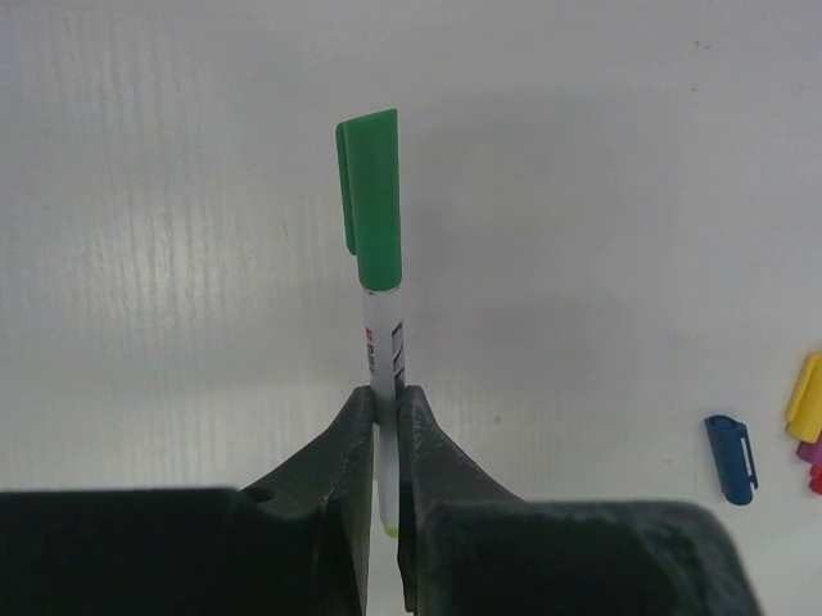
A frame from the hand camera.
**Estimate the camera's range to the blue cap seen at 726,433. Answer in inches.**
Roughly 8.3 in from the viewpoint.

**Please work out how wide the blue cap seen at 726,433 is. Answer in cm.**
It's about 1.5 cm across.

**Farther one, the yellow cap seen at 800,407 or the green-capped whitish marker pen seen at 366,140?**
The yellow cap is the more distant one.

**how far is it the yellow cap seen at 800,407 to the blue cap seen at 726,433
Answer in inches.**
1.6 in

